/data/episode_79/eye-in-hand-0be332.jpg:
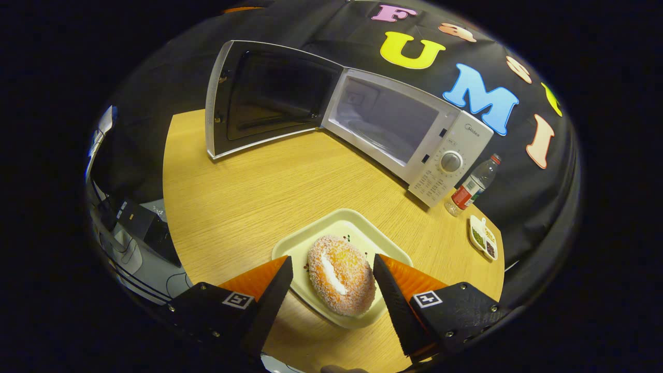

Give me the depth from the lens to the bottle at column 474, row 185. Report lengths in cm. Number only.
30.3

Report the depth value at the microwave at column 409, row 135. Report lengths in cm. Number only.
33.8

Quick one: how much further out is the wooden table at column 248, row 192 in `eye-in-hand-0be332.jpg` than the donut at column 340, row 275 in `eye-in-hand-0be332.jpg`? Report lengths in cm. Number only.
8.5

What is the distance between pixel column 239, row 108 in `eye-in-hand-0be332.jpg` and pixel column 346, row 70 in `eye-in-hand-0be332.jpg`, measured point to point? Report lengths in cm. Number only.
31.4

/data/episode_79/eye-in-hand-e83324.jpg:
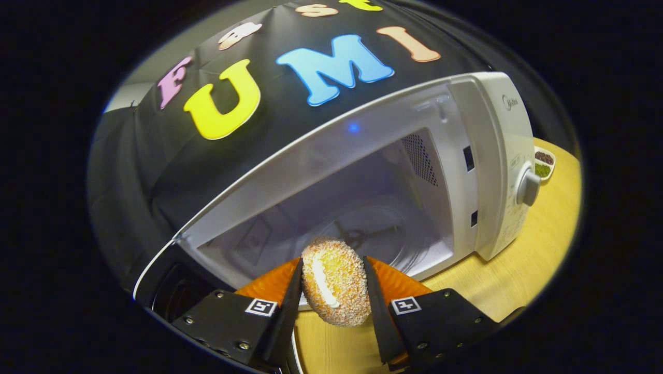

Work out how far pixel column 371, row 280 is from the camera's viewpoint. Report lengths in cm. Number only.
9.7

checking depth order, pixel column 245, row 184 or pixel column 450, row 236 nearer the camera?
pixel column 245, row 184

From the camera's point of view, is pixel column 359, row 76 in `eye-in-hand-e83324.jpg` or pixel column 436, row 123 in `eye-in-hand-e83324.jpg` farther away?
pixel column 359, row 76 in `eye-in-hand-e83324.jpg`

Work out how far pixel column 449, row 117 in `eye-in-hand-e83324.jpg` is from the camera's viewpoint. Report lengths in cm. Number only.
7.8

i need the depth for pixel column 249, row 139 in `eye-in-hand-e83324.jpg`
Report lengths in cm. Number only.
47.7

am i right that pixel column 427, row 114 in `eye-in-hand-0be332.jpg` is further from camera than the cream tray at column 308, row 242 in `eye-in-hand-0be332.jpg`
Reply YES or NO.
YES.

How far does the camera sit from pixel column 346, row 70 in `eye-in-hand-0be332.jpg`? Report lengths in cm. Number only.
33.5

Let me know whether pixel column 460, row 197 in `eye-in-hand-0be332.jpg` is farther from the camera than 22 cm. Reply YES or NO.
YES.

